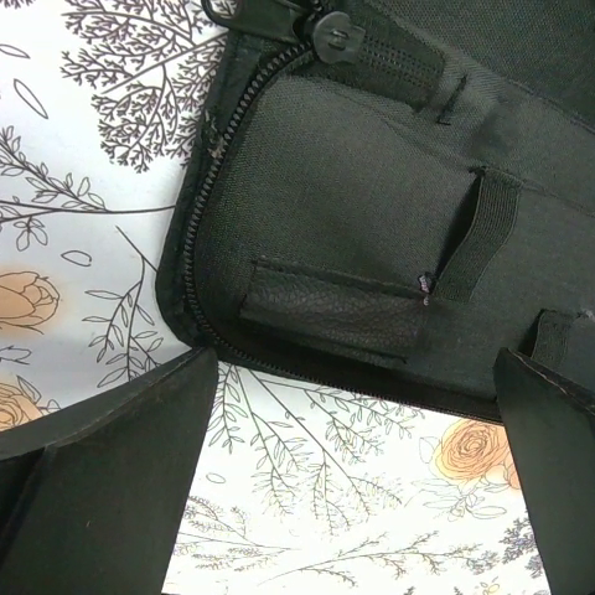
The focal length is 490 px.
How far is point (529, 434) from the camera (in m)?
0.120
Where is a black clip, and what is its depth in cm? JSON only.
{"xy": [272, 19], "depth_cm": 11.2}
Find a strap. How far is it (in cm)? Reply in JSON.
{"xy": [489, 232], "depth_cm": 16.1}
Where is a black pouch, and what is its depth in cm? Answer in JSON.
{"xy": [384, 226], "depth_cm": 14.9}
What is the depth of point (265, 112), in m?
0.123
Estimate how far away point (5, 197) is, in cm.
11.7
